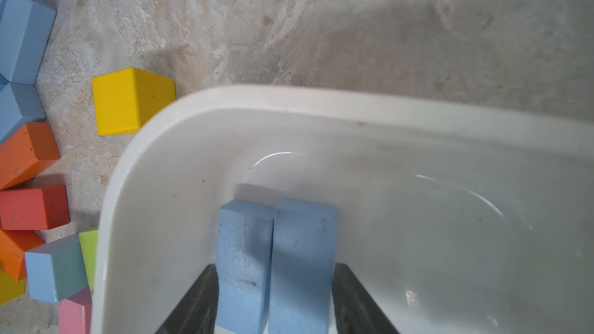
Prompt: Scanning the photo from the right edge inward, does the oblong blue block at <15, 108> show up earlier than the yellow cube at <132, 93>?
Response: No.

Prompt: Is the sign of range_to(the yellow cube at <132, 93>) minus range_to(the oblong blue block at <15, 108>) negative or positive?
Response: Negative.

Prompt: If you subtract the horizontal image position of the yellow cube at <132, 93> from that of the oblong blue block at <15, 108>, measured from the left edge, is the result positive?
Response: No.

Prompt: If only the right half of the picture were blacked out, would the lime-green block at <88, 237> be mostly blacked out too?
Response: No.

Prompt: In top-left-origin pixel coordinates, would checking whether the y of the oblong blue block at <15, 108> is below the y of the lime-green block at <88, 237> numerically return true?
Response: Yes.

